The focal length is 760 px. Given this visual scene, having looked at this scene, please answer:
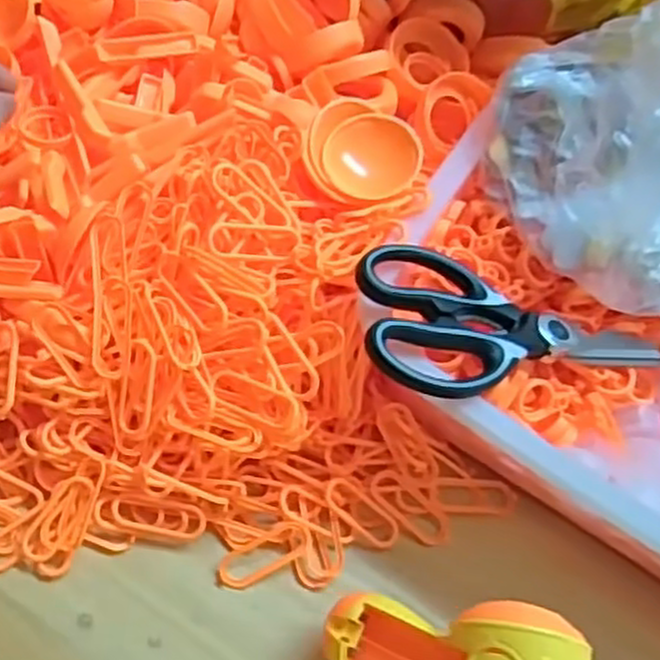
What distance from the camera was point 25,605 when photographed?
1.239 ft

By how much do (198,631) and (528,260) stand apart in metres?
0.28

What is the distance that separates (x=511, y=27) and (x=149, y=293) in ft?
1.15

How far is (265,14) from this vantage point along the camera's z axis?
500mm

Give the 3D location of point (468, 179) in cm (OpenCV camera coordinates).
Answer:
(7.8, -9.0, 50.0)

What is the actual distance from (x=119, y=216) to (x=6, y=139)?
87 mm

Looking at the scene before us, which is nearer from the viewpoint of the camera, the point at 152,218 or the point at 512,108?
the point at 152,218

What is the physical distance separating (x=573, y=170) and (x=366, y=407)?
0.17 m

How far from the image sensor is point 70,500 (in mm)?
395

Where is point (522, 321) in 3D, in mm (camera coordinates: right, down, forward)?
(97, -3, 436)

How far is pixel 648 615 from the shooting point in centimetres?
47.7

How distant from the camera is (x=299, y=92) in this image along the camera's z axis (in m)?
0.50

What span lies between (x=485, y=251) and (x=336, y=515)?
173 mm

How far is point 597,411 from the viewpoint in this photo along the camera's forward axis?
447 mm

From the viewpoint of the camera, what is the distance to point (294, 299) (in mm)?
423

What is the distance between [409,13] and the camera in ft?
1.83

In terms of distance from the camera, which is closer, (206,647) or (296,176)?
(206,647)

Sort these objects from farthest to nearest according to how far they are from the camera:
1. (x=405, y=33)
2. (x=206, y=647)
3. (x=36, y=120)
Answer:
1. (x=405, y=33)
2. (x=36, y=120)
3. (x=206, y=647)

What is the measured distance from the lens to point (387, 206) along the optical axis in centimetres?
44.0

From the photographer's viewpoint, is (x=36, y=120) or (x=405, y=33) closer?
(x=36, y=120)

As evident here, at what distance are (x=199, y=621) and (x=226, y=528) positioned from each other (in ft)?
0.17

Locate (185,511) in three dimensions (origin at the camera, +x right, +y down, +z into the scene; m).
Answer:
(-0.083, 0.103, 0.416)

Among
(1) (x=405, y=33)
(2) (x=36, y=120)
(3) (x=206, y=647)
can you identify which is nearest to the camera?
(3) (x=206, y=647)
